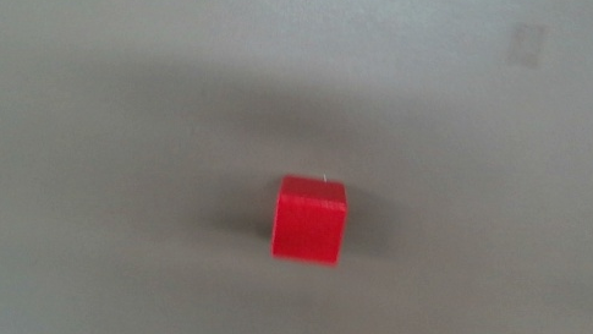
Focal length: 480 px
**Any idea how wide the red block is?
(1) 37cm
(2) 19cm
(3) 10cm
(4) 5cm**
4

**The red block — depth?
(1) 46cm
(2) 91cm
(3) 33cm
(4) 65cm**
3

